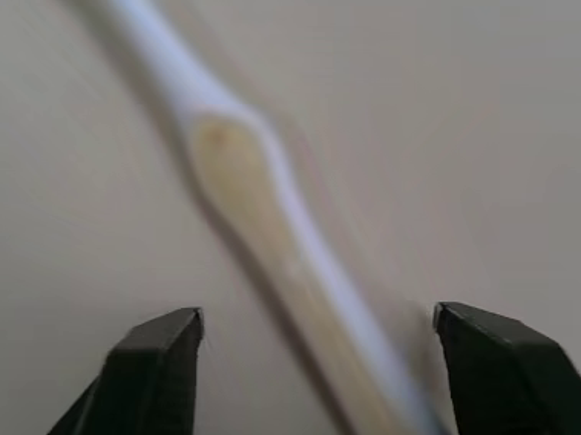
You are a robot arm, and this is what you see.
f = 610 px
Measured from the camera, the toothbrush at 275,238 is 0.10 metres away.
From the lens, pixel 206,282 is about 0.10 metres away.
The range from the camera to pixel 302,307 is 0.10 metres.
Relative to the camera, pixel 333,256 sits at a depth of 0.10 metres.
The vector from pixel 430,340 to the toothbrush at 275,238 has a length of 0.03 metres.
